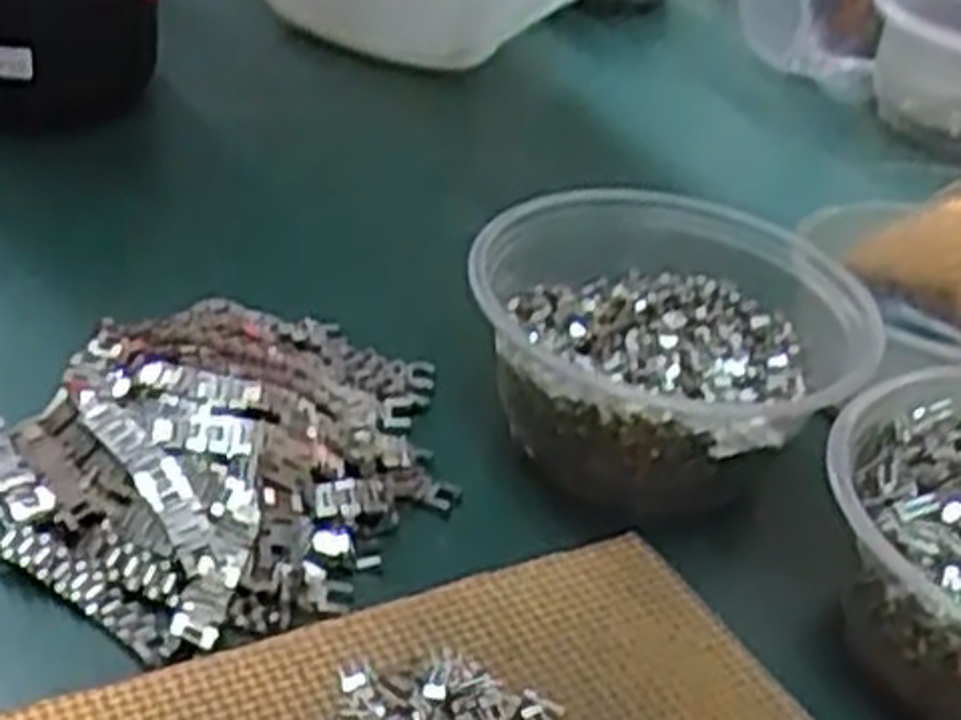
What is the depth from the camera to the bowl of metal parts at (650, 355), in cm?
45.9
